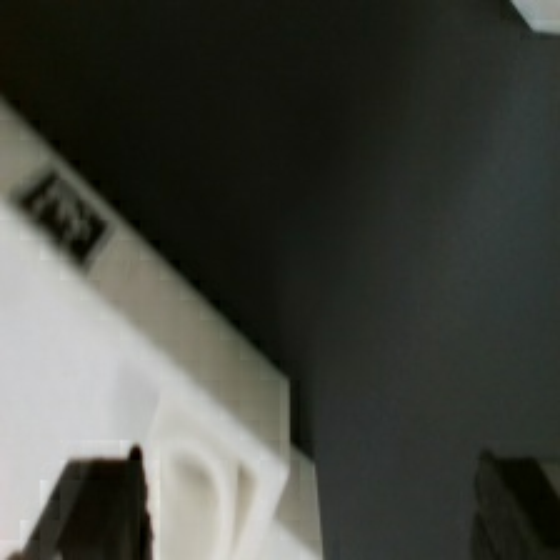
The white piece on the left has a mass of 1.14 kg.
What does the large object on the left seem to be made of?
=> It seems to be made of smooth plastic.
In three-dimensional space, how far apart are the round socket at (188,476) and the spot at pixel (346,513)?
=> roughly 2.8 in
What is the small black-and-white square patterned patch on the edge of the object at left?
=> A printed marker tag
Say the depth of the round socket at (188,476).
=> roughly 5.3 in
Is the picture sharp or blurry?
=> The picture is rather blurry, with soft edges and little fine detail.
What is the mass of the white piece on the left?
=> The white piece on the left has a mass of 1.14 kg.
